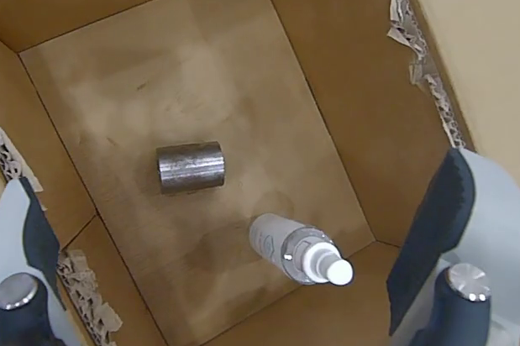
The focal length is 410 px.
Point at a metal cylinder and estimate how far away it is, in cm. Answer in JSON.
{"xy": [191, 168], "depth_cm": 31.7}
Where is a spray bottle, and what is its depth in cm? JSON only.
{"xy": [296, 253], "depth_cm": 26.0}
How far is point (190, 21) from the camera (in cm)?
35.3
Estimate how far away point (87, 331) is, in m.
0.19
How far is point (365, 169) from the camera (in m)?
0.35
